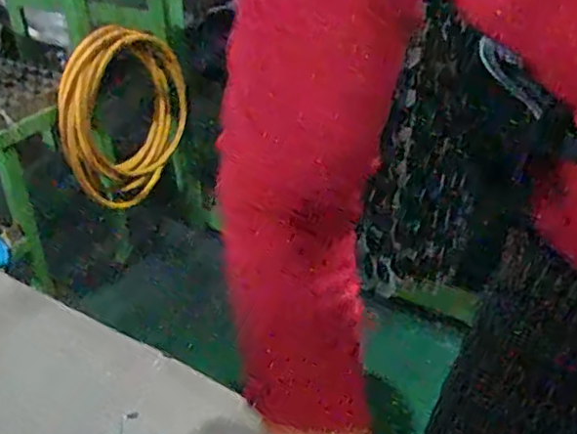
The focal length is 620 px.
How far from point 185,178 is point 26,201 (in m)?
0.46

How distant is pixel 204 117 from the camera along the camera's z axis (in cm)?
164.9

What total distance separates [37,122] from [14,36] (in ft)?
2.64

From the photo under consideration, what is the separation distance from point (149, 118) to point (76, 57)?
26.9 cm

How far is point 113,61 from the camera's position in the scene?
4.454 ft

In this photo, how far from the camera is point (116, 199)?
58.82 inches

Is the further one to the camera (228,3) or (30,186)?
(228,3)

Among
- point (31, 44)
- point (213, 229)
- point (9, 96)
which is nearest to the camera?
point (9, 96)

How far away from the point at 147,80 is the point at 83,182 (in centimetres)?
29.3

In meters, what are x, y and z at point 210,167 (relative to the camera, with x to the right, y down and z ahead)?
(-0.218, -0.135, 1.690)

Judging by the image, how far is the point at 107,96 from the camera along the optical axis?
4.505ft

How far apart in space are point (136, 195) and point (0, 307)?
0.93 meters

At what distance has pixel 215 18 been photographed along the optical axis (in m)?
1.61

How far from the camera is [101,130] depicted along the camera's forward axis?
4.545 ft

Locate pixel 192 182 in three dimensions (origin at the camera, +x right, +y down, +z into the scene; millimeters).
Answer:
(-264, -94, 1673)

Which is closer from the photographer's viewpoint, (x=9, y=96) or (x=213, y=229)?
(x=9, y=96)

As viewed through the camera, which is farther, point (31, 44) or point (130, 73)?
point (31, 44)

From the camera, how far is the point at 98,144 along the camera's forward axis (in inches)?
54.58

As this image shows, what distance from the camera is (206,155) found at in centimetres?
167.9

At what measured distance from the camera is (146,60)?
1.46 meters

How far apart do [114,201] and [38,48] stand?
2.854 ft

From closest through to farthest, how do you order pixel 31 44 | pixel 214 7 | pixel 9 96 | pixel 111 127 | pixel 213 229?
pixel 9 96, pixel 111 127, pixel 214 7, pixel 213 229, pixel 31 44

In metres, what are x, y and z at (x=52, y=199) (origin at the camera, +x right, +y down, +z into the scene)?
(-0.537, -0.039, 1.359)
